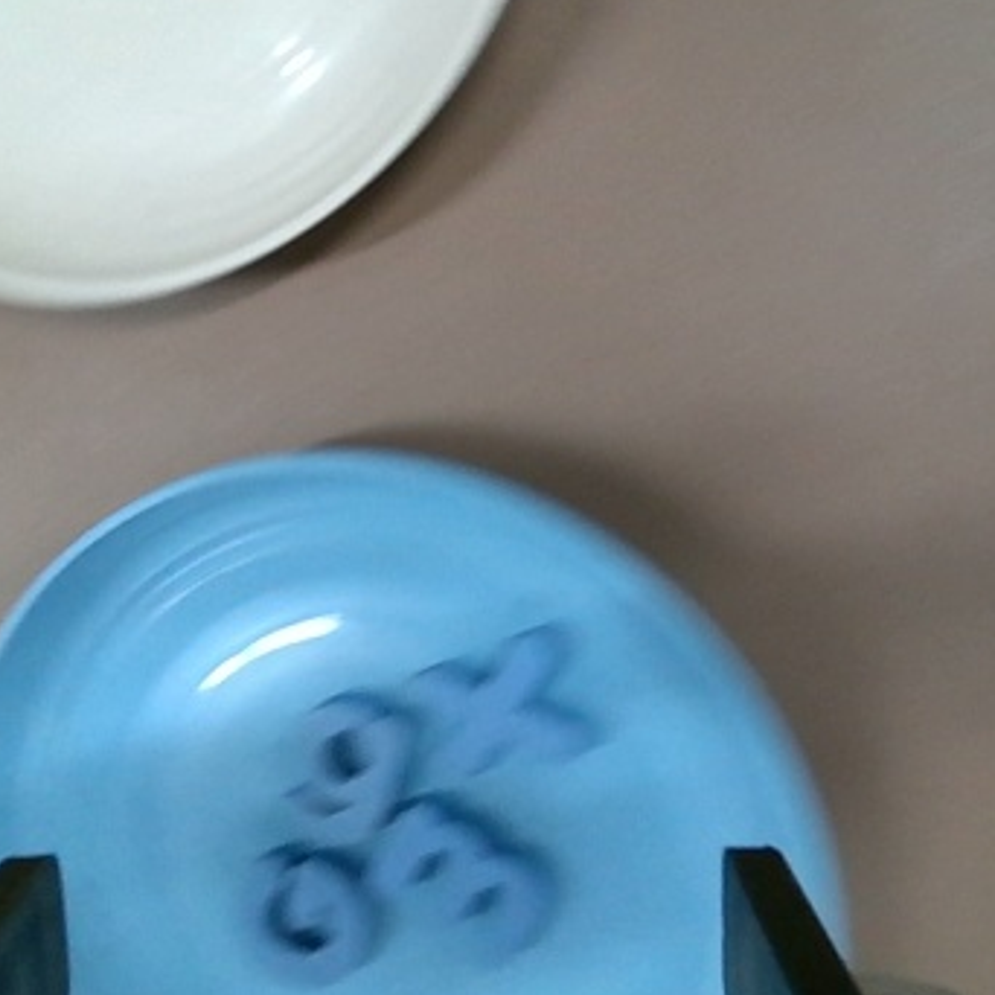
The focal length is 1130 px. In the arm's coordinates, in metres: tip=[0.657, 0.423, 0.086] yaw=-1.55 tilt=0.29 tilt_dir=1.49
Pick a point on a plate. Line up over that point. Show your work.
Plate: pixel (80, 21)
Going straight down, the gripper lands at: (516, 716)
Offset right in the image ≈ -0.100 m
Offset up in the image ≈ 0.150 m
Image right, in the arm's axes = (cos(yaw), sin(yaw)) = (cos(-1.55), sin(-1.55)) = (0.021, -1.000)
Image up, in the arm's axes = (-sin(yaw), cos(yaw)) = (1.000, 0.021)
Move = offset right · image right + offset up · image up = -0.100 · (0.021, -1.000) + 0.150 · (1.000, 0.021) = (0.148, 0.103) m
Target = tip + move = (0.657, 0.423) + (0.148, 0.103) = (0.805, 0.526) m
Length of the move = √(0.148² + 0.103²) = 0.180 m
Already lined up (within 0.02 m)? 0.180 ≥ 0.02, so no
